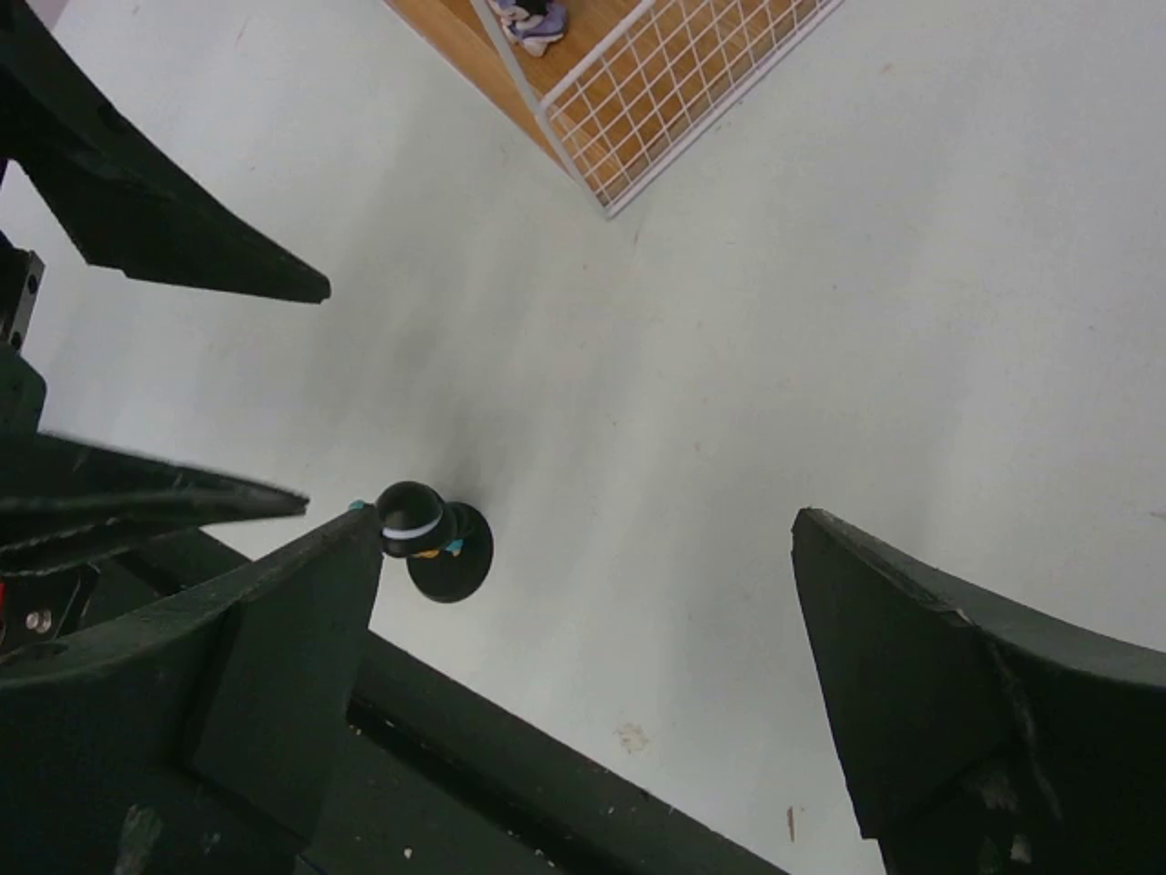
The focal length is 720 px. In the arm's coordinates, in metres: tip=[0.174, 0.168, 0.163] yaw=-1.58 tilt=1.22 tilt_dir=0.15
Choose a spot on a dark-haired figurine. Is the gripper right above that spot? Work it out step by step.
Dark-haired figurine: at (443, 538)
Going straight down, the gripper lands at: (737, 587)
Gap right in the picture ≈ -0.111 m
Gap up in the picture ≈ 0.020 m
Picture right, in the arm's axes = (cos(yaw), sin(yaw)) = (cos(-1.58), sin(-1.58)) = (-0.009, -1.000)
Picture up, in the arm's axes = (-sin(yaw), cos(yaw)) = (1.000, -0.009)
Move = gap right · picture right + gap up · picture up = -0.111 · (-0.009, -1.000) + 0.020 · (1.000, -0.009) = (0.021, 0.111) m
Target = tip + move = (0.174, 0.168) + (0.021, 0.111) = (0.195, 0.279) m
Length of the move = √(0.021² + 0.111²) = 0.113 m
Lined up (within 0.02 m)? 0.113 ≥ 0.02, so no
